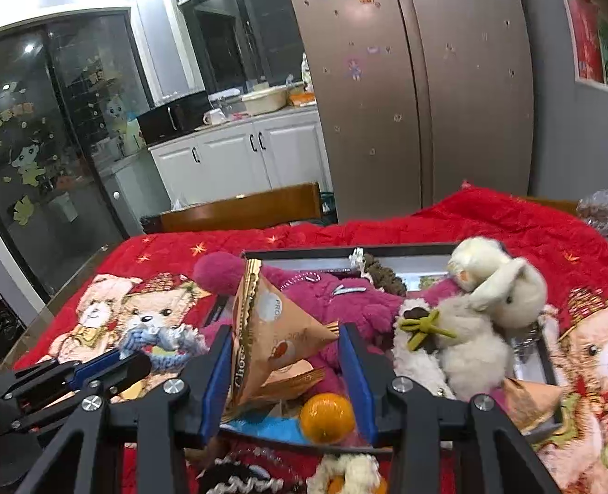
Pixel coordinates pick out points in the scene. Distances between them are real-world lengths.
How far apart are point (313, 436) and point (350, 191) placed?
1130 mm

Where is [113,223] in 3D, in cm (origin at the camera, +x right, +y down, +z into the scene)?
(-132.2, -17.5, 166.8)

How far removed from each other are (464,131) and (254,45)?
1561 mm

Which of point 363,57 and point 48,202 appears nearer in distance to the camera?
point 363,57

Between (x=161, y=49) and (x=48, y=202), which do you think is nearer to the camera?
(x=48, y=202)

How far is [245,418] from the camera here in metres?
0.20

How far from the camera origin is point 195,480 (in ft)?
0.52

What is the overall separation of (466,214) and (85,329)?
1.972 ft

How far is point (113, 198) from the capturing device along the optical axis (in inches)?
64.88

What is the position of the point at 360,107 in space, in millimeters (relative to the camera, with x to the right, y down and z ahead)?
(218, -529, 978)

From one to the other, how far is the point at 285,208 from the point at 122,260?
13.67 inches

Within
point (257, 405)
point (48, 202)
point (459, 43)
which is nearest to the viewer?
point (257, 405)

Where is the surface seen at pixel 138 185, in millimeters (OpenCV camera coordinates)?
(-1266, -489, 1893)

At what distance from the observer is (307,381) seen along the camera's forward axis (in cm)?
18.8

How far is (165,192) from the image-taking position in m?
2.16

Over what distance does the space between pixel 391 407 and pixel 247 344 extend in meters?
0.06

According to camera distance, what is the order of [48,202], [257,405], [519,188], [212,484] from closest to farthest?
[212,484], [257,405], [519,188], [48,202]

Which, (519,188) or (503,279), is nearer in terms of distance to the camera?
(503,279)

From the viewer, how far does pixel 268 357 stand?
10.4cm

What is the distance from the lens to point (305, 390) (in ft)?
0.63

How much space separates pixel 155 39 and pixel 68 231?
1609mm

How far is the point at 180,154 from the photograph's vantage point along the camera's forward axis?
1.76 metres

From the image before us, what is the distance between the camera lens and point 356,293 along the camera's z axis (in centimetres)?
22.3
